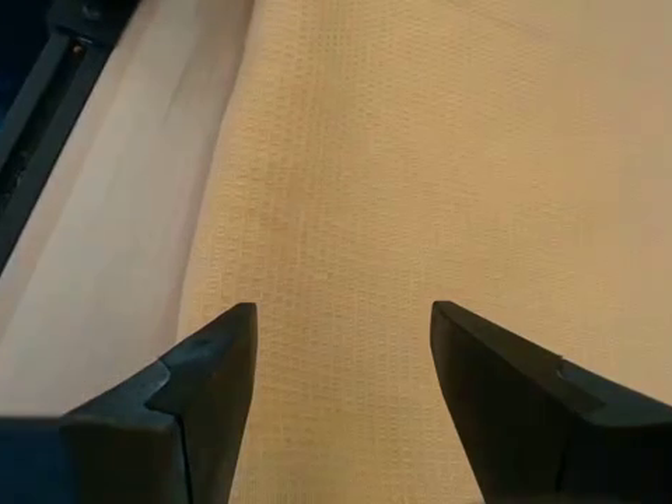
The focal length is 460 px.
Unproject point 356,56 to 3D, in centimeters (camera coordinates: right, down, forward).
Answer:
(0.8, -8.2, 19.1)

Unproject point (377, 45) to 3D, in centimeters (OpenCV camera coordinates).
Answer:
(1.8, -9.0, 19.9)

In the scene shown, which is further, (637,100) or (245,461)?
(637,100)

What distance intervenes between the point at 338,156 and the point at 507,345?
0.359 feet

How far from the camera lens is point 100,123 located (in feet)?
0.505

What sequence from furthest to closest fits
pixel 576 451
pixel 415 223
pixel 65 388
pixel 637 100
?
pixel 637 100 → pixel 415 223 → pixel 65 388 → pixel 576 451

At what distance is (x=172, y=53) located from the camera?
17.1 cm

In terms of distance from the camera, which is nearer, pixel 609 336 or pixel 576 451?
pixel 576 451

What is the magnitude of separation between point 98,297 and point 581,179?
0.214 meters

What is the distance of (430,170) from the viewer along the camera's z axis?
193 millimetres

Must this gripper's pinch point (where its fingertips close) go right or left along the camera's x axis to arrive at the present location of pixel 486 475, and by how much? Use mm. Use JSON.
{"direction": "right", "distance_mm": 25}

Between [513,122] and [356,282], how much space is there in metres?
0.116

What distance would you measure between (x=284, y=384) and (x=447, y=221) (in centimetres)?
9.4

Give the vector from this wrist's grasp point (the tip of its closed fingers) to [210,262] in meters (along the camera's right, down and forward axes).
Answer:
(-0.042, -0.016, 0.030)

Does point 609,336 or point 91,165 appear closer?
point 91,165

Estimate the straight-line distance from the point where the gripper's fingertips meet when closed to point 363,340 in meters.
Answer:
0.052

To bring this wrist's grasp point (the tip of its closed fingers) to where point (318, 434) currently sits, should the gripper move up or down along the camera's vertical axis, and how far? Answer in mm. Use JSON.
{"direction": "down", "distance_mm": 39}

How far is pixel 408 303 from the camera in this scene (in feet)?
0.562

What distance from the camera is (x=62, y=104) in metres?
0.147

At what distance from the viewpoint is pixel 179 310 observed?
0.147 metres

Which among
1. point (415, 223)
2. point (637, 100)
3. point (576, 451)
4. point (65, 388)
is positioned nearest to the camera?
point (576, 451)

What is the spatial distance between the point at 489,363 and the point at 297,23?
150mm

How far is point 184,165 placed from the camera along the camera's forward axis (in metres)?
0.161

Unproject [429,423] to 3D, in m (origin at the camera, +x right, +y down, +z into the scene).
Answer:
(0.032, 0.060, 0.161)

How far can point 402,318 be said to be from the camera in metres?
0.168

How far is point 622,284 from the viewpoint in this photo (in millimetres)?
213

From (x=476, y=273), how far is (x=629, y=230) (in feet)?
0.303
